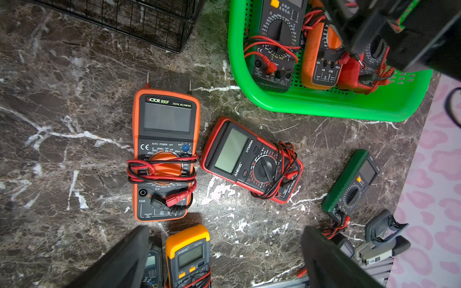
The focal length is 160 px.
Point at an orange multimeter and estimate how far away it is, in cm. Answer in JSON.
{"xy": [160, 171], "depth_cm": 20.6}
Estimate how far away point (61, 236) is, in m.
0.224
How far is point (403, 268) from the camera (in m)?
0.561
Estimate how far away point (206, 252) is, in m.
0.270
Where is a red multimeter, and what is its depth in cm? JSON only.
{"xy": [263, 166], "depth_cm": 27.4}
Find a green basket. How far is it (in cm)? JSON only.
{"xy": [392, 103], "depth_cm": 29.5}
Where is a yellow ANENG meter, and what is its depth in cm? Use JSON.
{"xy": [188, 245], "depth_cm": 24.9}
